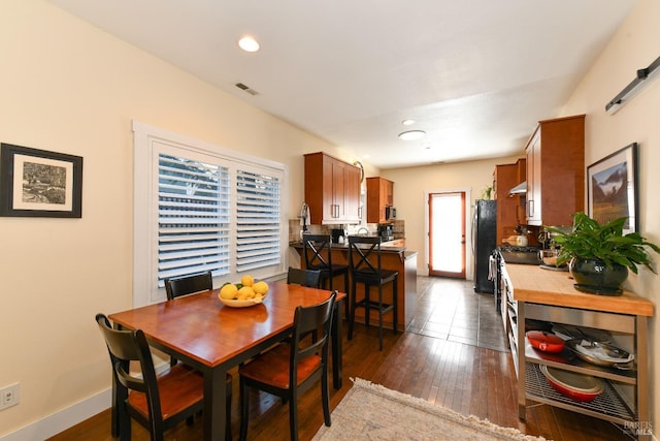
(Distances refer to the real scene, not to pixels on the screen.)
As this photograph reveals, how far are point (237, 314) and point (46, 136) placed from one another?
1.65 meters

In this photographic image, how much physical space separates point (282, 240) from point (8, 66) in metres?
2.71

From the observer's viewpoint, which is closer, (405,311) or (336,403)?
(336,403)

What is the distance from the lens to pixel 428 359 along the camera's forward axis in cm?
269

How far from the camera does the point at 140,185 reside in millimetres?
2170

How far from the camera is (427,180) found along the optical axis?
21.7 feet

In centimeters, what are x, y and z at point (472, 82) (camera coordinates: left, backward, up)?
(-140, -266, 136)

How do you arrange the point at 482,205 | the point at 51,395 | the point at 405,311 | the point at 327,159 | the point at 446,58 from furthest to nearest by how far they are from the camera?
the point at 482,205, the point at 327,159, the point at 405,311, the point at 446,58, the point at 51,395

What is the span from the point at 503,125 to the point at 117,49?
14.6 ft

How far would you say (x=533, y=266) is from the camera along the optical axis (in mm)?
2742

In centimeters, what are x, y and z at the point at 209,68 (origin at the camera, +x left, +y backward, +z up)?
(108, -244, 137)

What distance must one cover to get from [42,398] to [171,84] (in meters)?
2.47

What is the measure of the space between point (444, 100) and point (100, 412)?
4.18 metres

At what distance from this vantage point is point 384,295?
354 cm

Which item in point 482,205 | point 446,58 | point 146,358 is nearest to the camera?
point 146,358

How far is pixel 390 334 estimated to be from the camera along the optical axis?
131 inches

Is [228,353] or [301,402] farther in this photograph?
[301,402]

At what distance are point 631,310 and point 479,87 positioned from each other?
7.31ft

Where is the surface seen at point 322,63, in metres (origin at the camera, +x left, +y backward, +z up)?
(0.07, -2.34, 1.36)

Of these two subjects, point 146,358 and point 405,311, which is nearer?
point 146,358

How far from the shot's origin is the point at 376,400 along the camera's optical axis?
6.76 ft

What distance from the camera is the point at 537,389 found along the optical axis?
194 centimetres

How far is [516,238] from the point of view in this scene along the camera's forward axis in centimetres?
429
